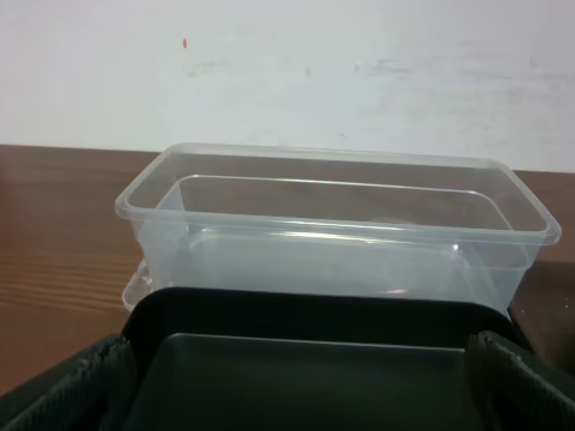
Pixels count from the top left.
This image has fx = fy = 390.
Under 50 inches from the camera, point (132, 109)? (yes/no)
Yes

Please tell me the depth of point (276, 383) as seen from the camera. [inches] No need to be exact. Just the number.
11

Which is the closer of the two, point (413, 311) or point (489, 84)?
point (413, 311)

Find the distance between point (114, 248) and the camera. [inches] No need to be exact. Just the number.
16

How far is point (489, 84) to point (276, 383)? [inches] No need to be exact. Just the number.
19

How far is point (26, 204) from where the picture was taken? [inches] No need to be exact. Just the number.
19

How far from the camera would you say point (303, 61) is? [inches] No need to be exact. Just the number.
21

